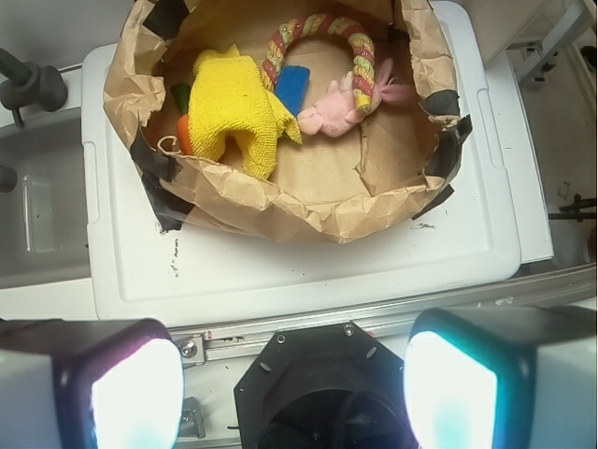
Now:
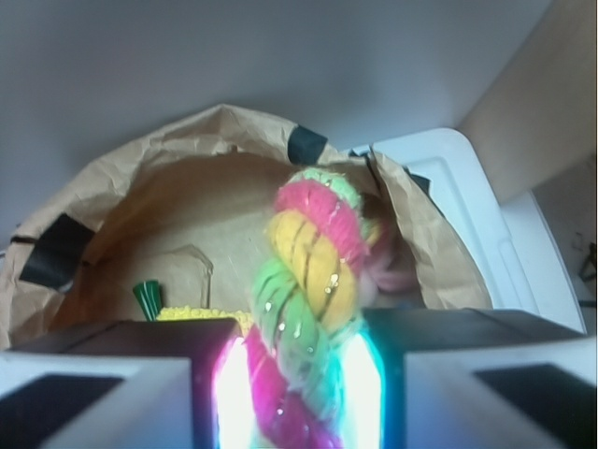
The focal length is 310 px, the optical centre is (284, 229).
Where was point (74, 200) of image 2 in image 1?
out of view
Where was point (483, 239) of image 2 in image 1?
[467, 85]
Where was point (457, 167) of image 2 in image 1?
[455, 31]
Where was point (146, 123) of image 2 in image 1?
out of view
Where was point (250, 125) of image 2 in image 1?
out of view
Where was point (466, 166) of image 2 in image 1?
[463, 31]
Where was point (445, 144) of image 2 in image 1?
[448, 13]
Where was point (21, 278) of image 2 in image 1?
[143, 23]
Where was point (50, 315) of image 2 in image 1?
[157, 58]
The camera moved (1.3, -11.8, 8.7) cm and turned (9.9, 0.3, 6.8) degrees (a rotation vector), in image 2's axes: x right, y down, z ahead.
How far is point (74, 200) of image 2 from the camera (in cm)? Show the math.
Same point in image 1: out of view, so can't triangulate
Estimated depth ≈ 15.1 cm
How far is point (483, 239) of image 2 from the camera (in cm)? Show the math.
Same point in image 1: (467, 85)
Lens distortion: too large to triangulate
Estimated depth ≈ 22.7 cm
